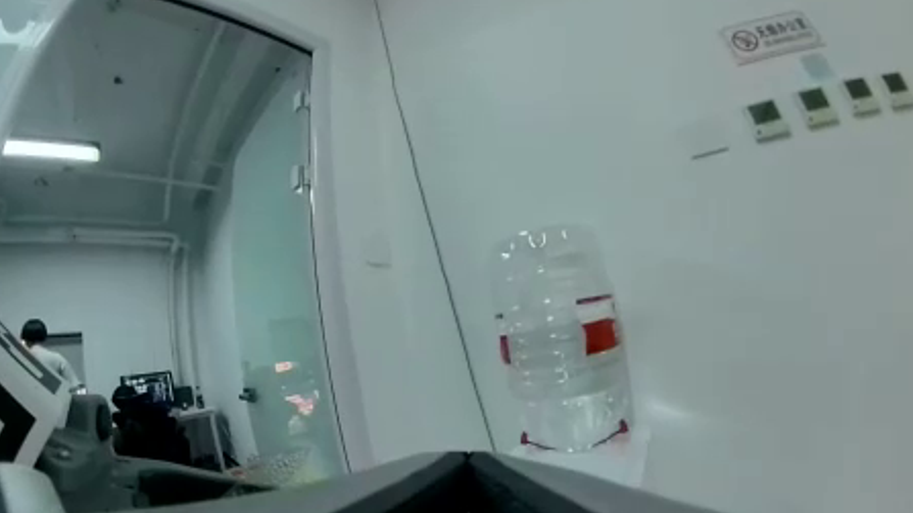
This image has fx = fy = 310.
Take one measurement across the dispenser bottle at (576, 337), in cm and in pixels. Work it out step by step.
True size ≈ 24.2 cm
Opposite edges: (499, 350), (620, 330)
Apparent size = √((620 − 499)² + (350 − 330)²) = 123 px
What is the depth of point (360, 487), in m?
0.076
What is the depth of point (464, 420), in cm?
93.8
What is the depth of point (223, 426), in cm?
277.8
